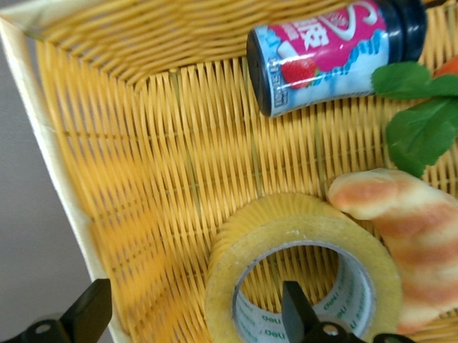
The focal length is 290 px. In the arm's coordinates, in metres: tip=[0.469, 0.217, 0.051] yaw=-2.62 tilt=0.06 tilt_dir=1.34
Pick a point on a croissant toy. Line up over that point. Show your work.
Croissant toy: pixel (413, 214)
Going straight down, the gripper lands at: (206, 252)
Offset right in the image ≈ 0.126 m
Offset up in the image ≈ 0.038 m
Image right, in the arm's axes = (cos(yaw), sin(yaw)) = (cos(-2.62), sin(-2.62)) = (-0.867, -0.498)
Image up, in the arm's axes = (-sin(yaw), cos(yaw)) = (0.498, -0.867)
Move = offset right × image right + offset up × image up = 0.126 × (-0.867, -0.498) + 0.038 × (0.498, -0.867) = (-0.090, -0.096) m
New position = tip + move = (0.469, 0.217) + (-0.090, -0.096) = (0.379, 0.121) m
Distance to move = √((-0.090)² + (-0.096)²) = 0.132 m
Lined up to begin with (within 0.02 m)? 0.132 ≥ 0.02, so no
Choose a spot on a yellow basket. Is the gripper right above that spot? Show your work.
Yellow basket: pixel (155, 139)
Going straight down, the gripper lands at: (206, 252)
Offset right in the image ≈ -0.033 m
Offset up in the image ≈ 0.083 m
Image right, in the arm's axes = (cos(yaw), sin(yaw)) = (cos(-2.62), sin(-2.62)) = (-0.867, -0.498)
Image up, in the arm's axes = (-sin(yaw), cos(yaw)) = (0.498, -0.867)
Move = offset right × image right + offset up × image up = -0.033 × (-0.867, -0.498) + 0.083 × (0.498, -0.867) = (0.070, -0.056) m
New position = tip + move = (0.469, 0.217) + (0.070, -0.056) = (0.539, 0.161) m
Distance to move = √(0.070² + (-0.056)²) = 0.090 m
Lined up (within 0.02 m)? 0.090 ≥ 0.02, so no
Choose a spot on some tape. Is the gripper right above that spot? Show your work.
Tape: pixel (276, 223)
Going straight down, the gripper lands at: (206, 252)
Offset right in the image ≈ 0.042 m
Offset up in the image ≈ 0.038 m
Image right, in the arm's axes = (cos(yaw), sin(yaw)) = (cos(-2.62), sin(-2.62)) = (-0.867, -0.498)
Image up, in the arm's axes = (-sin(yaw), cos(yaw)) = (0.498, -0.867)
Move = offset right × image right + offset up × image up = 0.042 × (-0.867, -0.498) + 0.038 × (0.498, -0.867) = (-0.017, -0.054) m
New position = tip + move = (0.469, 0.217) + (-0.017, -0.054) = (0.452, 0.163) m
Distance to move = √((-0.017)² + (-0.054)²) = 0.057 m
Lined up (within 0.02 m)? 0.057 ≥ 0.02, so no
